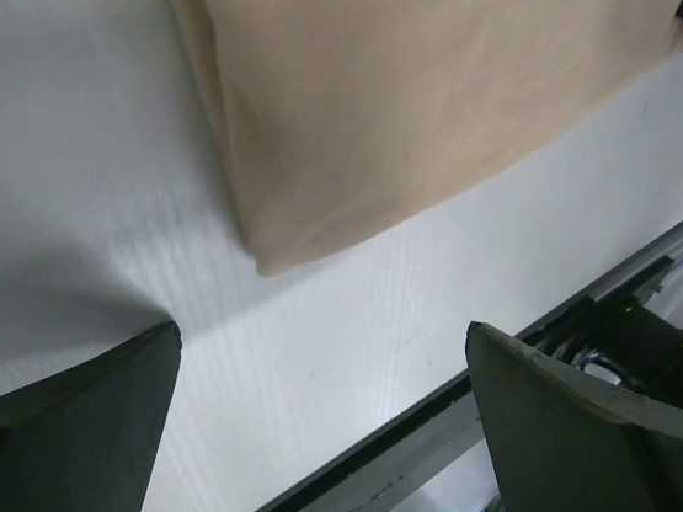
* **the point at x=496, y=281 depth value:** 27.5 centimeters
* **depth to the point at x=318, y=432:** 25.3 centimeters
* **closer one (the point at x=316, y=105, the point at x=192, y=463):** the point at x=316, y=105
